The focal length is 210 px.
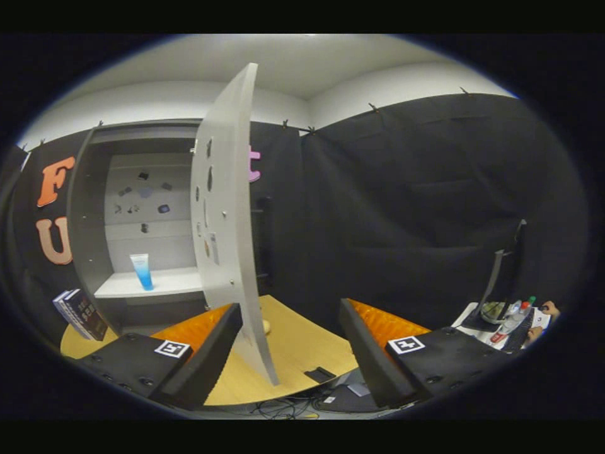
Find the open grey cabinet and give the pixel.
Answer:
(92, 208)

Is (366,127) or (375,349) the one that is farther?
(366,127)

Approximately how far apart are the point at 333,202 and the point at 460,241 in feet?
2.54

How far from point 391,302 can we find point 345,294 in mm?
303

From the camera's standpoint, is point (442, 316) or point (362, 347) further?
point (442, 316)

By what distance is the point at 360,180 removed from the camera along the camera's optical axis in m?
1.12

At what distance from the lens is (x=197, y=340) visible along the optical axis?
0.274ft

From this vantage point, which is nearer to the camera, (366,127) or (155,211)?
(155,211)

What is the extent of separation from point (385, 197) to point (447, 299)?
65.5 centimetres

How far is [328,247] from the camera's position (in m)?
1.26

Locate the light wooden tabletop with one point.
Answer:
[297, 347]

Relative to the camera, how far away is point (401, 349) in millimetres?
68

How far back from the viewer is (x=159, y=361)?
51mm

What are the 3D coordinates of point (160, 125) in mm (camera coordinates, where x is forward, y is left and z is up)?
(503, 479, 411)

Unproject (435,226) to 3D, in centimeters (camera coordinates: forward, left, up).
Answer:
(78.2, -58.9, 1.1)

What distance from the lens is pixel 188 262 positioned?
0.76 m

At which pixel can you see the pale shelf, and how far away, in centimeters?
[165, 285], 52.4 centimeters

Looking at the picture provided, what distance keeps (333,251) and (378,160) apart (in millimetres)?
668

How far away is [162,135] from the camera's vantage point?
1.697 ft

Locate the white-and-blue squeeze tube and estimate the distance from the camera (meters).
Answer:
[142,271], 0.434 meters

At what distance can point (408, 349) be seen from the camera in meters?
0.07
